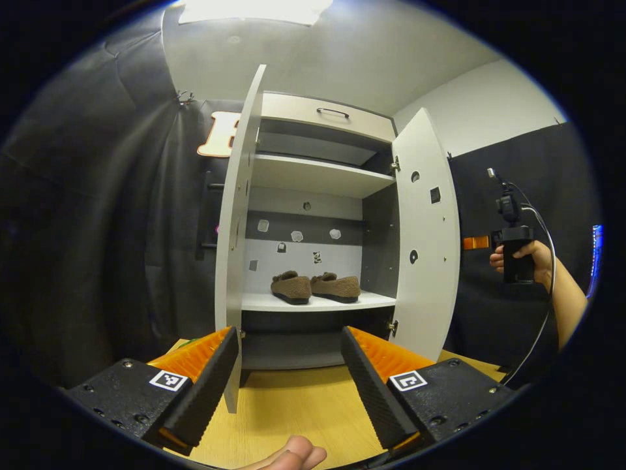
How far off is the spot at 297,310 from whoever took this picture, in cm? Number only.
49.7
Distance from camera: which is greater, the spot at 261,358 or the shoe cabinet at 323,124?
shoe cabinet at 323,124
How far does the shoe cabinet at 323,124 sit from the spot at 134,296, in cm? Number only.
91.7
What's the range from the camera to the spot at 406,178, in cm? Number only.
58.1
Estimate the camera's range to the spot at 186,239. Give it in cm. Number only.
73.8
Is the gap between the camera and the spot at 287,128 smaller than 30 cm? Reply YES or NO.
NO.
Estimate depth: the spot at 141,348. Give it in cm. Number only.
44.2
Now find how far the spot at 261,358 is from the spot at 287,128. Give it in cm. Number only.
79.3
